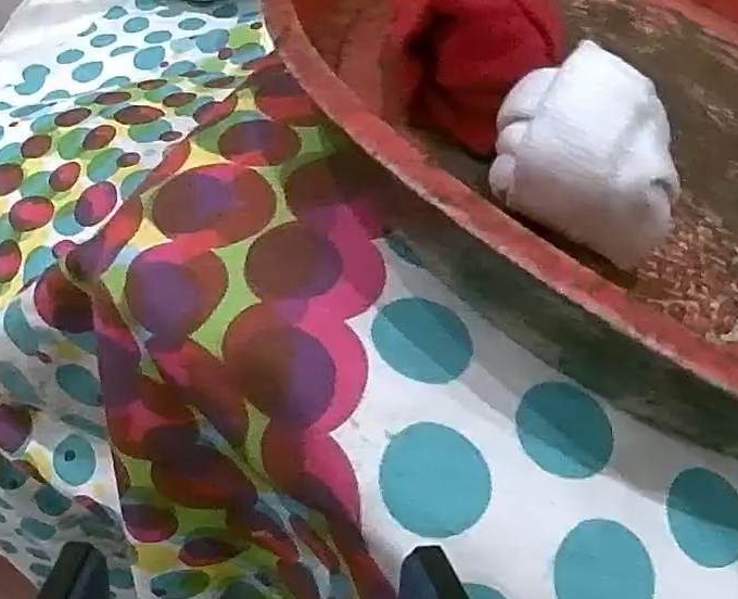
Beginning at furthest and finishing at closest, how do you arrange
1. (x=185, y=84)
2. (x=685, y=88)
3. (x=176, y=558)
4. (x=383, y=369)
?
(x=185, y=84)
(x=685, y=88)
(x=176, y=558)
(x=383, y=369)

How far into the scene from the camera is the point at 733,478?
0.141 metres

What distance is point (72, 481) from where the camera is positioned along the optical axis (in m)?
0.271

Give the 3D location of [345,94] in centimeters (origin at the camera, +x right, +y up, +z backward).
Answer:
(-0.4, 4.7, -15.0)

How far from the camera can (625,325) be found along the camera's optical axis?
0.114 meters

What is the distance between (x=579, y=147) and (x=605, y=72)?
2.5 centimetres

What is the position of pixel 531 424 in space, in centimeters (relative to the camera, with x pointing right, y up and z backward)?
(3.7, -2.7, -14.5)

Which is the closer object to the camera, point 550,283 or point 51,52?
point 550,283

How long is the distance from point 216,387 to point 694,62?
10.34 inches

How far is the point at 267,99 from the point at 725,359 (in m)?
0.160

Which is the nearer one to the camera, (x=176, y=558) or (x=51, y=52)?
(x=176, y=558)

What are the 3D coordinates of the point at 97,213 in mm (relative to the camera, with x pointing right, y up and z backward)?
(-132, 45, -307)

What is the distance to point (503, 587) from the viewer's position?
0.403 ft

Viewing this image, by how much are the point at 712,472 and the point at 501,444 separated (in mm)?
55

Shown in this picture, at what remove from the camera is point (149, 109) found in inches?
14.20

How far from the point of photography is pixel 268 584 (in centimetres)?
24.1

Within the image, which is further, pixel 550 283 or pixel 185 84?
pixel 185 84

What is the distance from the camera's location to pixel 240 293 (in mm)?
159

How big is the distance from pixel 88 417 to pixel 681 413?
0.213 metres

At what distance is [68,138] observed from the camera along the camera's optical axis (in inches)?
13.47

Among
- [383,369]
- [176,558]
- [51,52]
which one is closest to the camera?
[383,369]

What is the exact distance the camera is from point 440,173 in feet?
0.441

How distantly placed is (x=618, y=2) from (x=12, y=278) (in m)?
0.338
